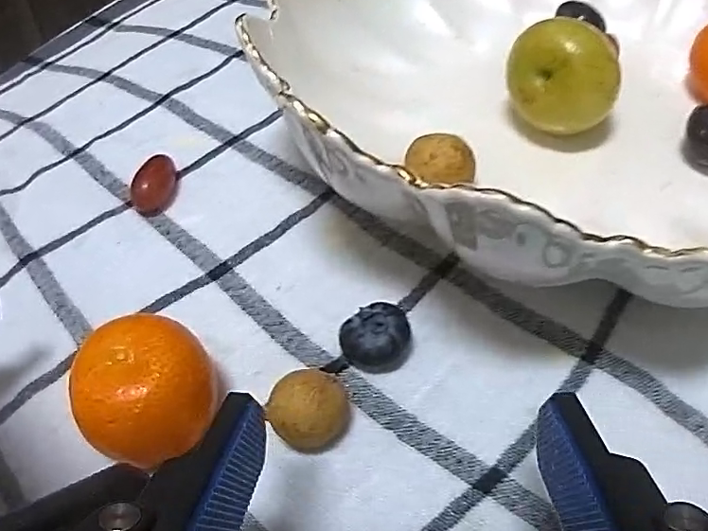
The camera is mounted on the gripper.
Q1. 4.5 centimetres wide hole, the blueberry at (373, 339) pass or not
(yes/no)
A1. yes

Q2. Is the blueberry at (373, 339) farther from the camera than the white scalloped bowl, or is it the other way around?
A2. the white scalloped bowl

